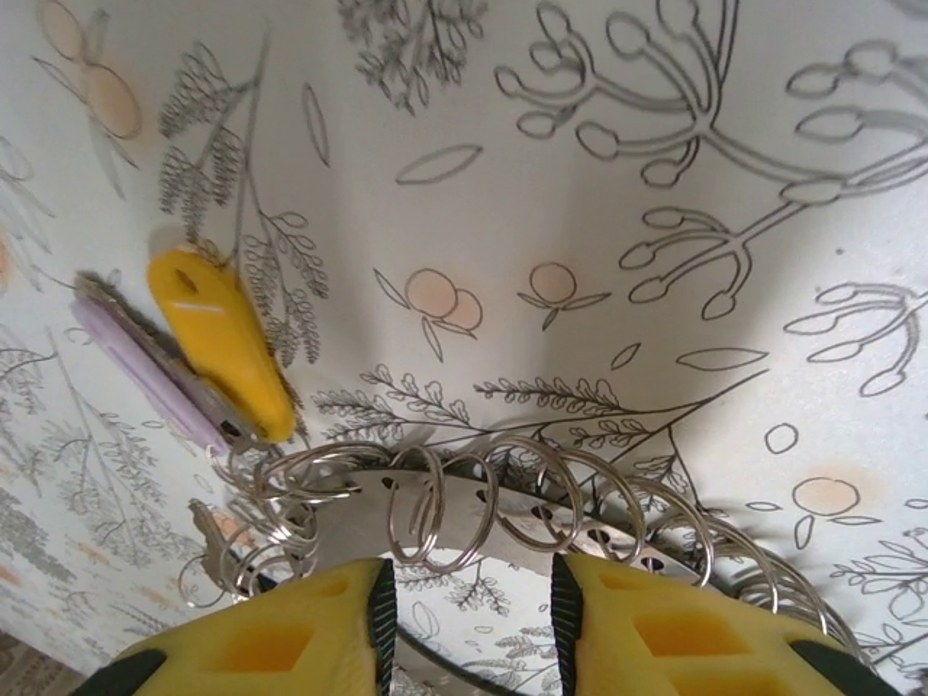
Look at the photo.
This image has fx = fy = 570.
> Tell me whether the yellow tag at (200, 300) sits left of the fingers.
Yes.
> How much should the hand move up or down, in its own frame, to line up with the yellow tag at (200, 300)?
3.4 centimeters up.
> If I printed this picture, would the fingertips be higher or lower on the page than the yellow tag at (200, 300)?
Lower.
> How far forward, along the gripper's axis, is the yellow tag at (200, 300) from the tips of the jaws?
3.2 centimeters.
